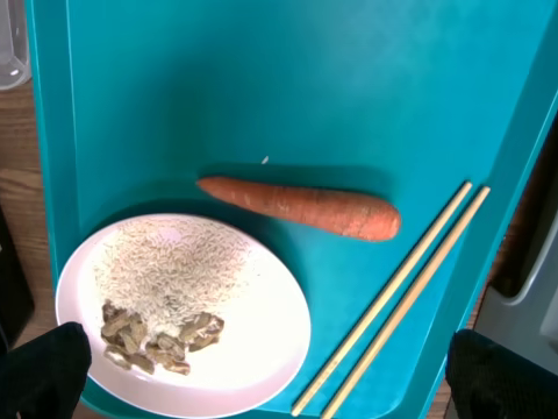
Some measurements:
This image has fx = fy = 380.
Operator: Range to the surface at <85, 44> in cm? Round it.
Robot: 22
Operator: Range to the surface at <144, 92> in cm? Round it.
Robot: 23
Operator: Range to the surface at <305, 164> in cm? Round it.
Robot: 25
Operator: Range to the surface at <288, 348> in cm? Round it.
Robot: 29
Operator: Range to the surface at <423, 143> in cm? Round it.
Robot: 24
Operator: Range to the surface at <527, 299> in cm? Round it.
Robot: 25
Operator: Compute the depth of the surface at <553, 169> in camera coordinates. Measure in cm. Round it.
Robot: 24
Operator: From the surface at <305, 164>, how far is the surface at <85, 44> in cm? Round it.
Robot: 15
